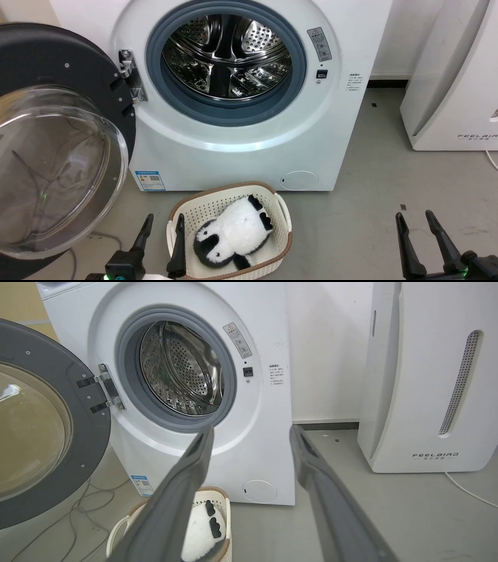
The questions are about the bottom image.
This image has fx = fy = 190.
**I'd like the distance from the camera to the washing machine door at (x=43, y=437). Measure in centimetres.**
About 43.2cm.

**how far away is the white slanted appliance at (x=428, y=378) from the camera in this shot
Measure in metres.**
About 0.512m.

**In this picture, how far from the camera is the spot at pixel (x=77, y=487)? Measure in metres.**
About 0.521m.

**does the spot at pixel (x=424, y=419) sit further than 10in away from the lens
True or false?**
True.

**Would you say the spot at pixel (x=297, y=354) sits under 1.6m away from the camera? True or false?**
True.

